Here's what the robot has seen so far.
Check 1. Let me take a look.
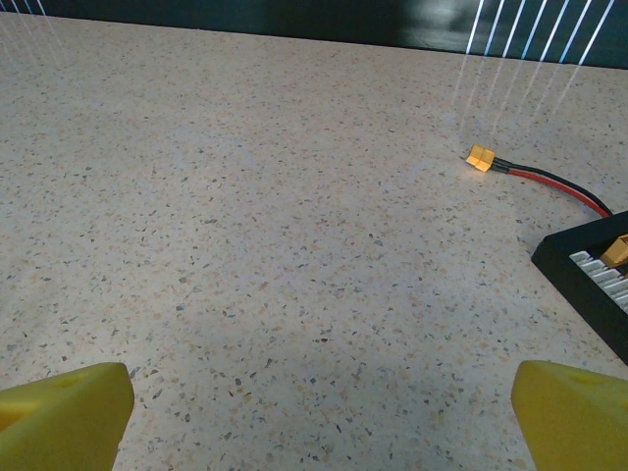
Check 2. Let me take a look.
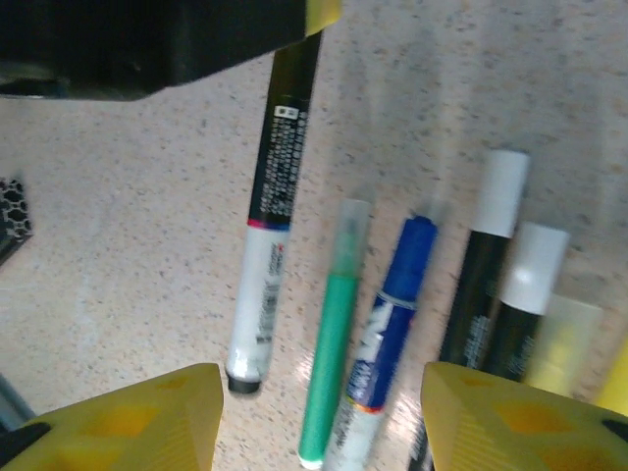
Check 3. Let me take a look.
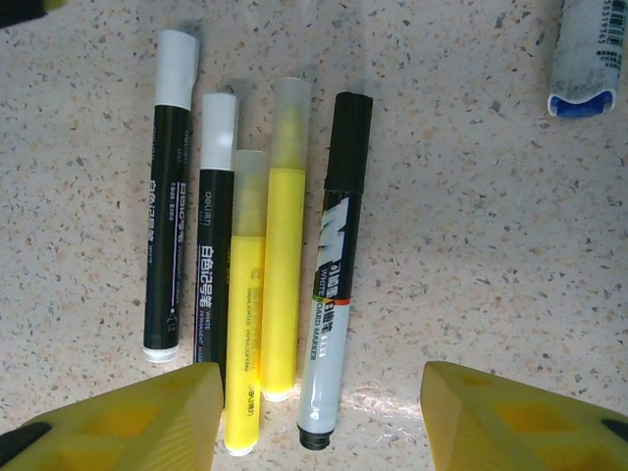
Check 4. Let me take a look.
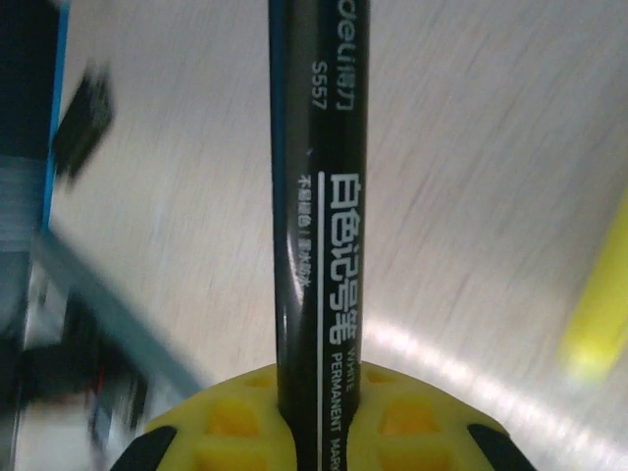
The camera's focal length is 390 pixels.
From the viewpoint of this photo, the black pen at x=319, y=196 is 0.058 m away.
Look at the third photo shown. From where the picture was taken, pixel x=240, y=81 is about 0.167 m away.
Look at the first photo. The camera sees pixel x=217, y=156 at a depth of 0.278 m.
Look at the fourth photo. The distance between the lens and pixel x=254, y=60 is 0.249 m.
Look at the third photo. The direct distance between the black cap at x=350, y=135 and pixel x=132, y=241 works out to 0.116 m.
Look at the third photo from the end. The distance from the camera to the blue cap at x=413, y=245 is 0.157 m.
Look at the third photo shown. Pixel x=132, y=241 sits 0.185 m from the camera.
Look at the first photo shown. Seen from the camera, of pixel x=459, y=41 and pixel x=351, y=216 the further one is pixel x=459, y=41.
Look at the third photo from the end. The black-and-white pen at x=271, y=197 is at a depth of 0.130 m.
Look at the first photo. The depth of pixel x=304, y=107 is 0.324 m.
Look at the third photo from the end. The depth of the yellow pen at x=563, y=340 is 0.133 m.
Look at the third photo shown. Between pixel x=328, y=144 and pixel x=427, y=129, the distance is 0.041 m.
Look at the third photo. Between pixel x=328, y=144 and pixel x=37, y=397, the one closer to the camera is pixel x=328, y=144.
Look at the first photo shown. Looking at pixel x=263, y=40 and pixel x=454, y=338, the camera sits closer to pixel x=454, y=338.
